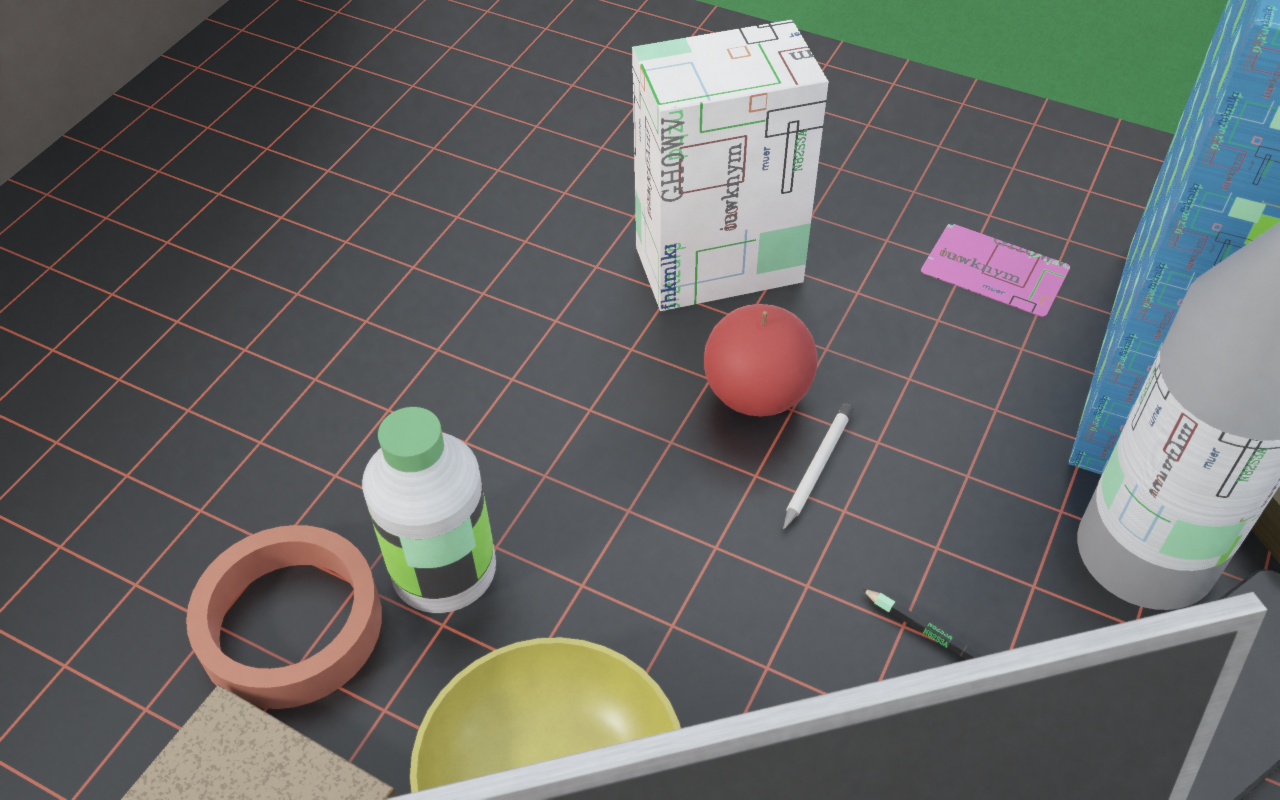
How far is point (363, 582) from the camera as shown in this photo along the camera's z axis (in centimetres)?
66.9

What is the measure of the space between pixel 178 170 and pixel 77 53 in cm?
11.9

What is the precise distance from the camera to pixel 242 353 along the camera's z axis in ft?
2.638

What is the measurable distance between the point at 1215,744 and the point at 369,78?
740mm

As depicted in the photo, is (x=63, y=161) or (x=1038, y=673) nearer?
(x=1038, y=673)

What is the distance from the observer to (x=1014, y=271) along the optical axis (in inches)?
33.08

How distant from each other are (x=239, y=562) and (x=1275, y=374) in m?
0.514

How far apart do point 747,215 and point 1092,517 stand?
268 mm

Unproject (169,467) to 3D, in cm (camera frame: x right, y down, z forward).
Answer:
(-27.8, 4.0, 74.8)

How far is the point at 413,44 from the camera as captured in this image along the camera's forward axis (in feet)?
3.312

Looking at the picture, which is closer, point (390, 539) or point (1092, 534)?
point (390, 539)

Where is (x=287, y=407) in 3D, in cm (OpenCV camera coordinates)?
(-21.6, 0.5, 77.6)

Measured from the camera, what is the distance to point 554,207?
2.909ft

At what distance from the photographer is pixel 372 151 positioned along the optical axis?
0.927 m

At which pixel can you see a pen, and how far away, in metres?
[818, 463], 0.735 metres

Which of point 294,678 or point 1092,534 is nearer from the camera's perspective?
point 294,678

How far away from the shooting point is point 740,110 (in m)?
0.711

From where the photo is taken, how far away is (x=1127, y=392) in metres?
0.681
